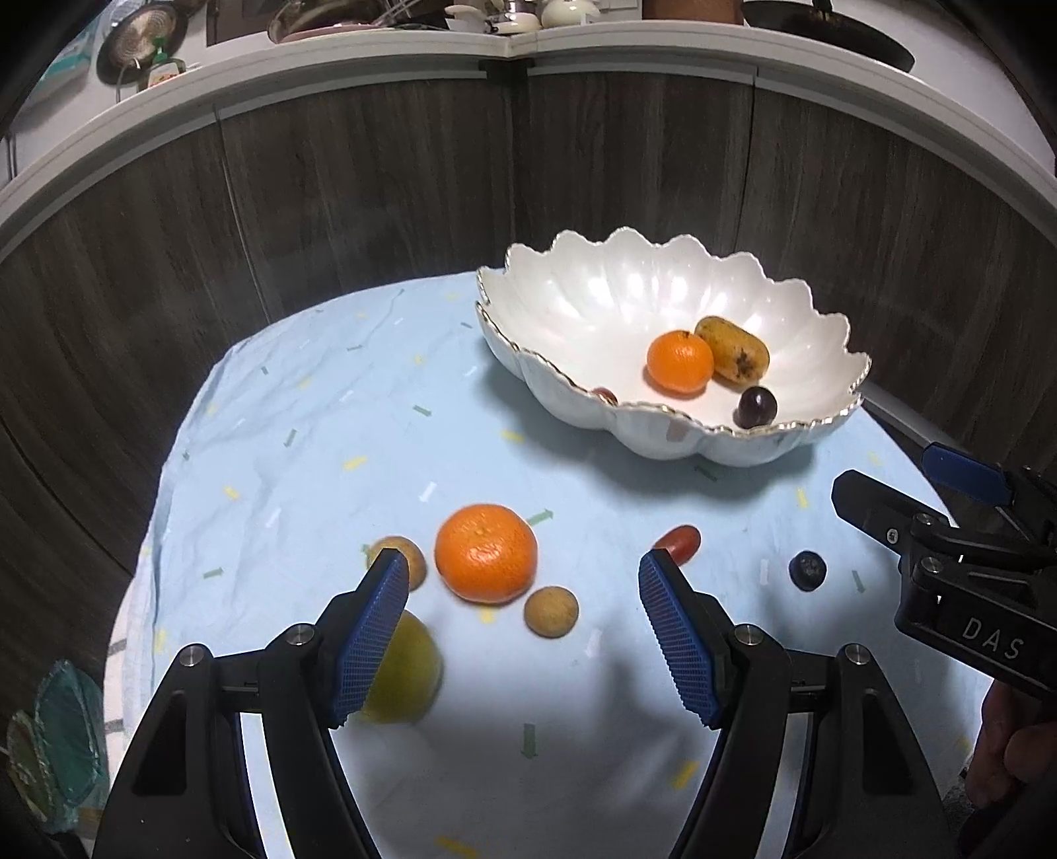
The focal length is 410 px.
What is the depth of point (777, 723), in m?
0.047
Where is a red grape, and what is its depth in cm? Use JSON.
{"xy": [678, 542], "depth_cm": 18.0}
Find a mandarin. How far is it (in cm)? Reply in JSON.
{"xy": [485, 554], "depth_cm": 16.1}
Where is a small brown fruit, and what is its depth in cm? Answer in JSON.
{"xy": [551, 610], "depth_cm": 15.7}
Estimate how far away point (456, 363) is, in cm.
30.7
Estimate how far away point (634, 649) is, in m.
0.156
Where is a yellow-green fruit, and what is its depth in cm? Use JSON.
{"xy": [403, 673], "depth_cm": 12.0}
